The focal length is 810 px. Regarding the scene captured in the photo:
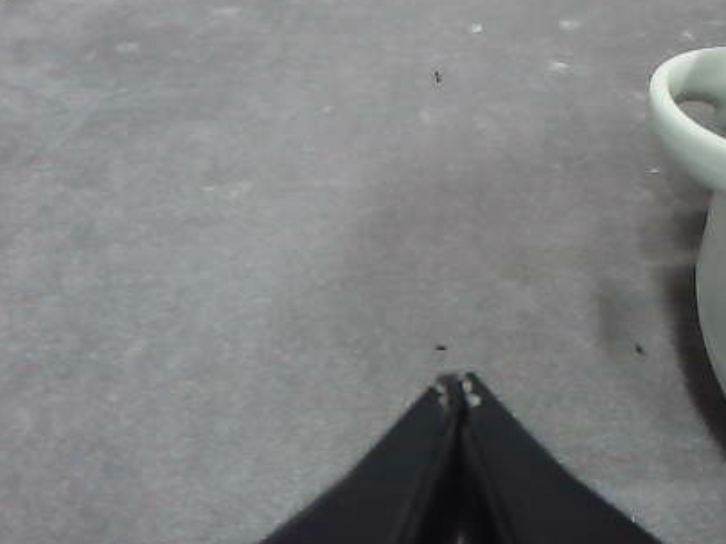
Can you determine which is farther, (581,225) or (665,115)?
(581,225)

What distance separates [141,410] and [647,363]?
18.1cm

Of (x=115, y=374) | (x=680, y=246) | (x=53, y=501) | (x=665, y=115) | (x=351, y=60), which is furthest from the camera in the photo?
(x=351, y=60)

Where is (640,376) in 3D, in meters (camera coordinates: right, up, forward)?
(0.100, -0.038, 0.287)

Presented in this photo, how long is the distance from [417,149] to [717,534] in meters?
0.25

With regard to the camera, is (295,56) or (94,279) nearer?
(94,279)

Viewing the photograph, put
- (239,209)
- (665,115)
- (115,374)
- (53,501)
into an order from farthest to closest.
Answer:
1. (239,209)
2. (115,374)
3. (53,501)
4. (665,115)

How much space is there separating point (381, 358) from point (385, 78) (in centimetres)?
25.4

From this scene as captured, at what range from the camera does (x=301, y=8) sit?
2.035 feet

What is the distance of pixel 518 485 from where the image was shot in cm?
9.3

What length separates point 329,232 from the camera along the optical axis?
0.38 metres

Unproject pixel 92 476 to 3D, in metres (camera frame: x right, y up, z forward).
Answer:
(-0.085, -0.065, 0.277)

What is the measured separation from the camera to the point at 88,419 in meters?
0.30

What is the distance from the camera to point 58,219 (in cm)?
40.1

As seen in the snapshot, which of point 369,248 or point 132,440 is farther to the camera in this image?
point 369,248

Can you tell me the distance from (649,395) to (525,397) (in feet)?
0.14

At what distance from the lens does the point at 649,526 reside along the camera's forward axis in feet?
0.78

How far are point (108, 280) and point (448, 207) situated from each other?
152 millimetres

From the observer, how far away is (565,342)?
0.999 feet

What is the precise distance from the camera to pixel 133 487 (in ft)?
0.89

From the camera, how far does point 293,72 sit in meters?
0.52

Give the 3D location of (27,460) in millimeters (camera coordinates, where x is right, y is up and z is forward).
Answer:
(-108, -61, 285)

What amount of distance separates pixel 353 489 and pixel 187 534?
0.582 ft
